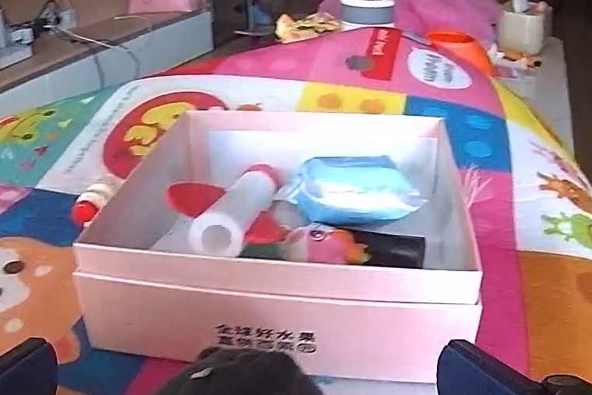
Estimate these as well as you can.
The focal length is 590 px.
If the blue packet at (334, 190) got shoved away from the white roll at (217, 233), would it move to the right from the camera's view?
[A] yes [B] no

[A]

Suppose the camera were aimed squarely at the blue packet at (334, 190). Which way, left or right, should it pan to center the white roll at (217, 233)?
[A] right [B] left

[B]

